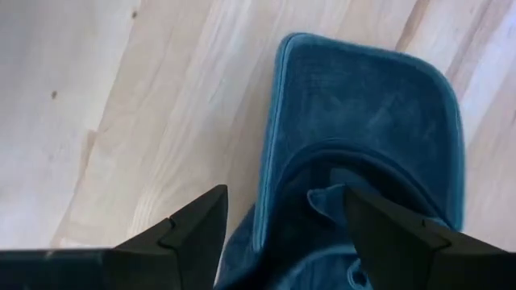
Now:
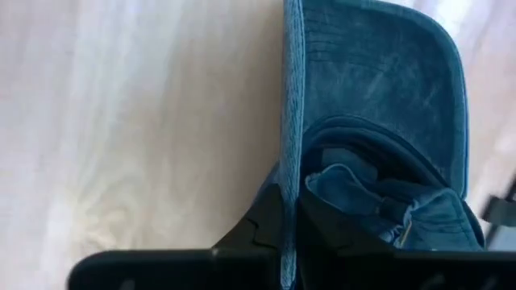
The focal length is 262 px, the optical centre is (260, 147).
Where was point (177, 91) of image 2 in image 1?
[243, 121]
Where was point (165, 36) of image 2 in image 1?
[241, 81]
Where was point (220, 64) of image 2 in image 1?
hidden
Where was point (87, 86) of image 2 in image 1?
[183, 111]
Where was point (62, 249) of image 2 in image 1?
[142, 226]
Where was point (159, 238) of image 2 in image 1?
hidden
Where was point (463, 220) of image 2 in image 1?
hidden
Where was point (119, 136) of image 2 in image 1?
[197, 149]
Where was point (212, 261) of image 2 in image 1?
on the gripper
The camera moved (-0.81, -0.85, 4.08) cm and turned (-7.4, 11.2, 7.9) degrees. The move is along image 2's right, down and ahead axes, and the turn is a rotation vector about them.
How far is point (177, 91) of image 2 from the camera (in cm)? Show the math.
Same point in image 1: (243, 121)
Lens distortion: small
Corrected for the turn = (243, 121) rotated by (7.4, -11.2, -7.9) degrees = (183, 91)
Disparity in x = 183 - 177 = 6 px, too small to triangulate
Depth ≈ 15.3 cm
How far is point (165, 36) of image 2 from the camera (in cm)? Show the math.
Same point in image 1: (241, 81)
Lens distortion: small
Corrected for the turn = (241, 81) rotated by (7.4, -11.2, -7.9) degrees = (174, 48)
Disparity in y = 48 - 36 = 12 px
Pixels from centre = 48 - 147 = -99 px
Depth = (focal length × move down - pixels from centre × move ahead) / disparity = (262 × (-0.85) - (-99) × 4.08) / 12 = (-222.7 - (-403.92)) / 12 = 181.22 / 12 = 15.1 cm
